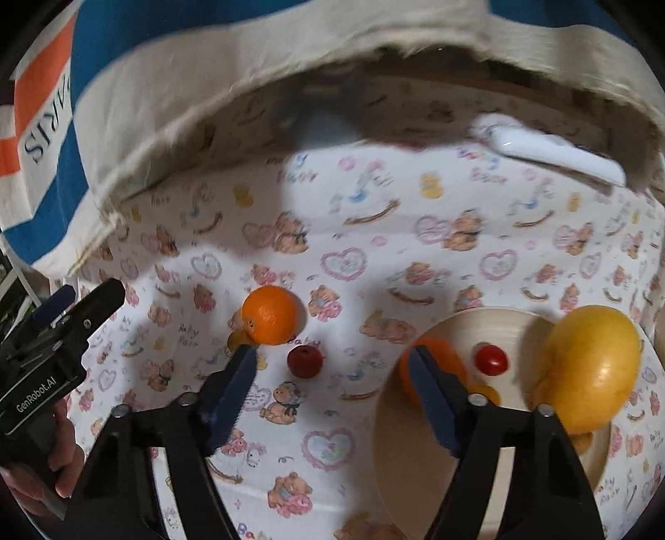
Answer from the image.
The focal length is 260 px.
<question>How much jaw opening does the dark red fruit require (inches)? Roughly is fine. Write numbers in words.</question>
<answer>One inch</answer>
<question>So how far away from us is the small red tomato in this picture (inches)? Roughly is fine. Write numbers in words.</question>
<answer>Six inches</answer>
<question>How far does the pale wooden plate @ (416, 449) sit from the dark red fruit @ (306, 360) (inches)? Roughly is fine. Write numbers in words.</question>
<answer>Four inches</answer>
<question>What distance is the pale wooden plate from the camera at (inches)? Roughly is fine. Write numbers in words.</question>
<answer>Five inches</answer>
